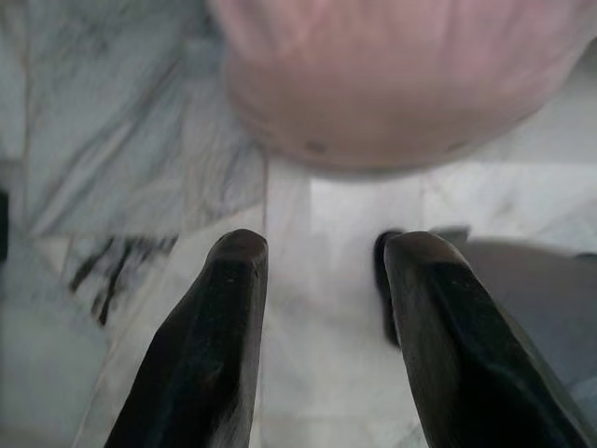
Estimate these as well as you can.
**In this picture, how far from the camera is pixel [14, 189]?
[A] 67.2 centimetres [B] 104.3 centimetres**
A

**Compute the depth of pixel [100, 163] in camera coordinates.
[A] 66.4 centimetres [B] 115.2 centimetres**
A

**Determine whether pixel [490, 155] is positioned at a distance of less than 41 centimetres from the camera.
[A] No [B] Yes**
A

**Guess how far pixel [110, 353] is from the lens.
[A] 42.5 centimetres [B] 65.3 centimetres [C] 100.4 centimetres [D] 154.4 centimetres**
B

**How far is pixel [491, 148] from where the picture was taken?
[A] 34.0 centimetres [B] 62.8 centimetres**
B

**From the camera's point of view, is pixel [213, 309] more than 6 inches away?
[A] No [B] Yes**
A

